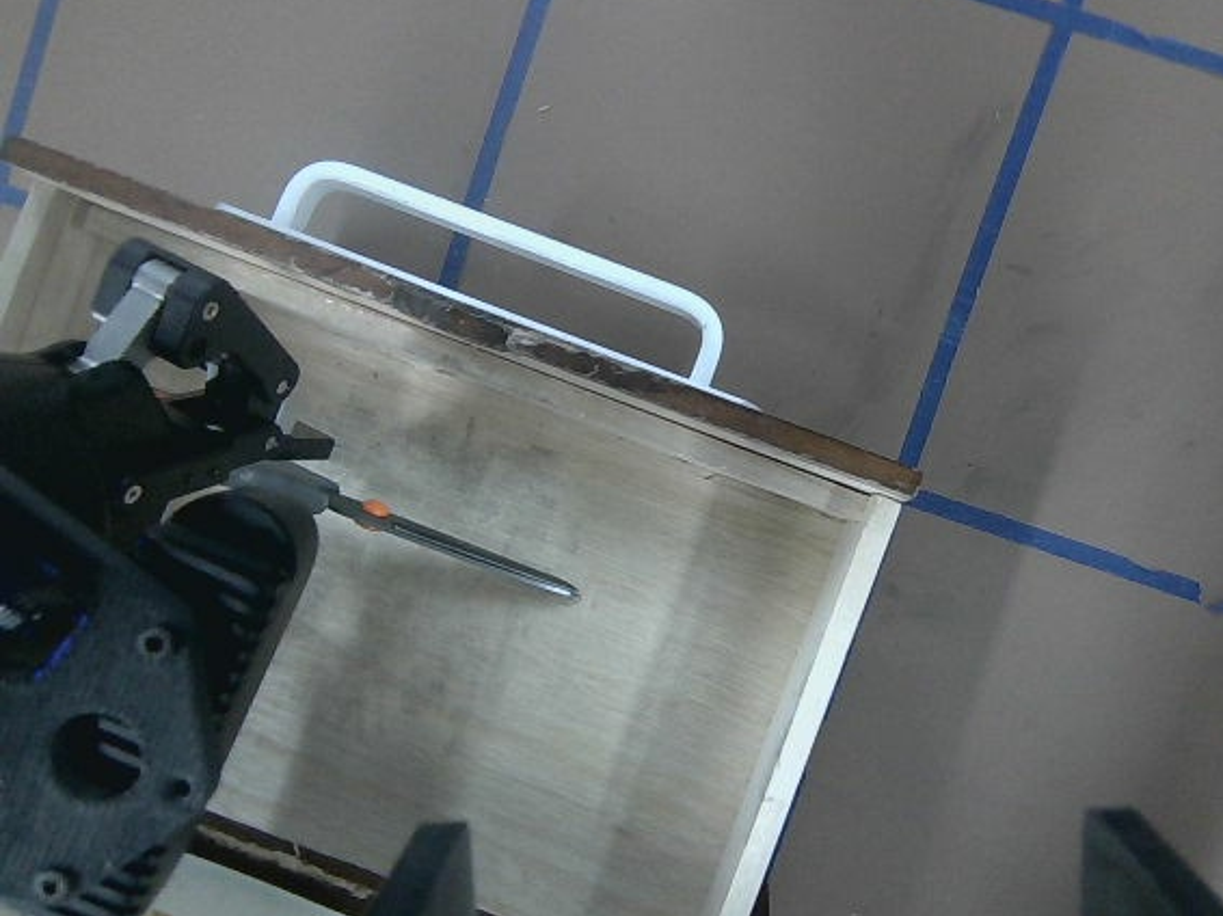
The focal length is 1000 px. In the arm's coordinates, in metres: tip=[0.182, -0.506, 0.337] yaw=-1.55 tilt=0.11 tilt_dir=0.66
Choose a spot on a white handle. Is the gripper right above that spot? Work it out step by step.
White handle: at (318, 178)
Where the gripper would land: (769, 618)
Error right in the picture ≈ -0.158 m
Error up in the picture ≈ 0.164 m
Picture right, in the arm's axes = (cos(yaw), sin(yaw)) = (cos(-1.55), sin(-1.55)) = (0.021, -1.000)
Picture up, in the arm's axes = (-sin(yaw), cos(yaw)) = (1.000, 0.021)
Move = error right × picture right + error up × picture up = -0.158 × (0.021, -1.000) + 0.164 × (1.000, 0.021) = (0.161, 0.161) m
New position = tip + move = (0.182, -0.506) + (0.161, 0.161) = (0.343, -0.345) m
Length of the move = √(0.161² + 0.161²) = 0.228 m
Lined up (within 0.02 m)? 0.228 ≥ 0.02, so no
